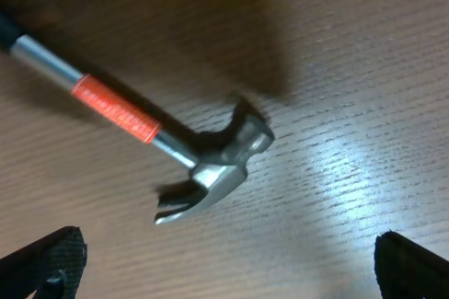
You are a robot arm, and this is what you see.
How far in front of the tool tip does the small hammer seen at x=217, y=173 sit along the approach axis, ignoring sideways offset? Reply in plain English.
The small hammer seen at x=217, y=173 lies ahead of the gripper tips, along the gripper axis, by 0.037 metres.
